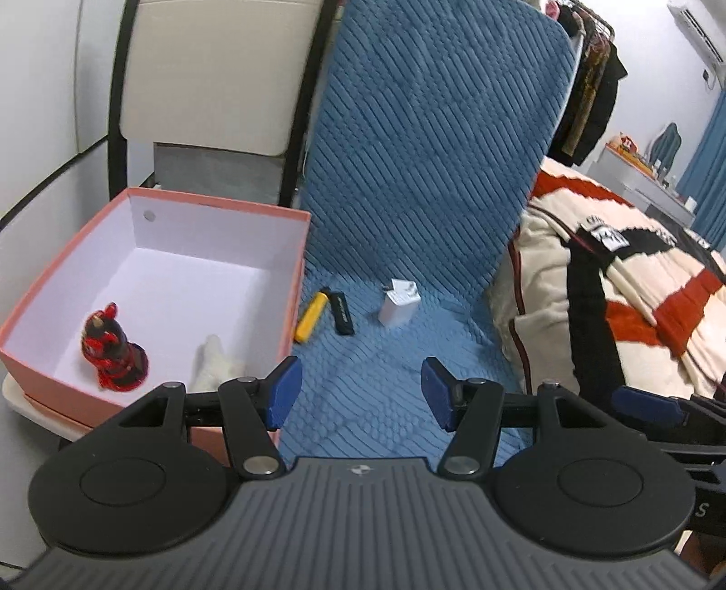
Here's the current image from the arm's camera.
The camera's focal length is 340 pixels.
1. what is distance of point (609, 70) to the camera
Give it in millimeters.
It's 1223 mm away.
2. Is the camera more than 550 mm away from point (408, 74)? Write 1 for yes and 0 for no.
0
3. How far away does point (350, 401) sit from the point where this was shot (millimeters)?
413 mm from the camera.
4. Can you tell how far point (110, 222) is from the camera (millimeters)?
Depth: 415 mm.
